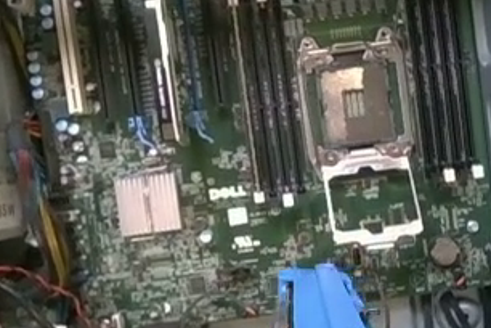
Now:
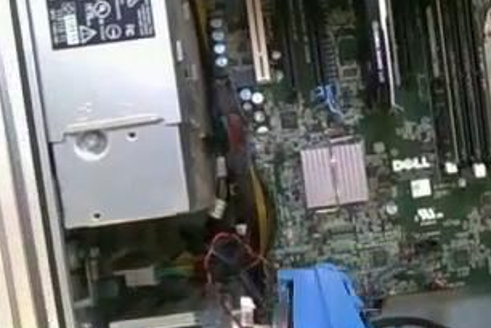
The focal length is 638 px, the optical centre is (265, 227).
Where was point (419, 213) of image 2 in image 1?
[236, 240]
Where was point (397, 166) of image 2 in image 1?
[213, 195]
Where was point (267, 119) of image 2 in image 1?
[86, 149]
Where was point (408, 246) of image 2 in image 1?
[225, 273]
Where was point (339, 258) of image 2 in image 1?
[158, 284]
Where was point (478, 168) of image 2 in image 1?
[287, 197]
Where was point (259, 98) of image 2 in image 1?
[75, 129]
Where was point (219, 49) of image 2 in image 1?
[35, 81]
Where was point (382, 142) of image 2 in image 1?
[199, 171]
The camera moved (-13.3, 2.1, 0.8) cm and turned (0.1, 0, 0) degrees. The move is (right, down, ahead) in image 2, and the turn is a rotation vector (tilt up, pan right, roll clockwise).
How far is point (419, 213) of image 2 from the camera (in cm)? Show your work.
Match in image 1: (236, 240)
Lens distortion: small
With the camera's turn undone = (236, 240) rotated by (-0.1, 0, 0) degrees = (236, 241)
Disparity in x = 236 - 419 = -183 px
Pixels from centre = 236 - 265 = -29 px
Depth = (focal length · move right - pixels from centre · move ahead) / disparity = (638 · (-13.3) - (-29) · 0.8) / (-183) = (-8485.4 - (-23.2)) / (-183) = -8462.2 / (-183) = 46.2 cm
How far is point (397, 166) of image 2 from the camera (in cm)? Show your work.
Match in image 1: (213, 195)
Lens distortion: small
With the camera's turn undone = (213, 195) rotated by (-0.1, 0, 0) degrees = (213, 196)
Disparity in x = 213 - 397 = -184 px
Pixels from centre = 213 - 265 = -52 px
Depth = (focal length · move right - pixels from centre · move ahead) / disparity = (638 · (-13.3) - (-52) · 0.8) / (-184) = (-8485.4 - (-41.6)) / (-184) = -8443.8 / (-184) = 45.9 cm
